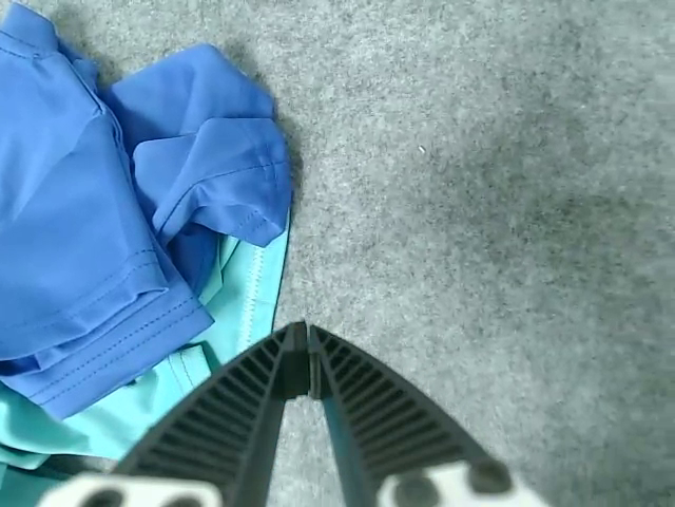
Measured in 3D, the distance from the teal shirt at pixel 237,301 to point 484,435 is one hundred one millimetres.
The straight-line distance between point 282,26 and point 605,206 is one hundred thirty-three millimetres.
The camera depth at the teal shirt at pixel 237,301 is one hundred seventy millimetres.
The range from the camera to point 473,297 is one hundred seventy-two millimetres.
From the lens, point 282,26 is about one hundred eighty-one millimetres away.
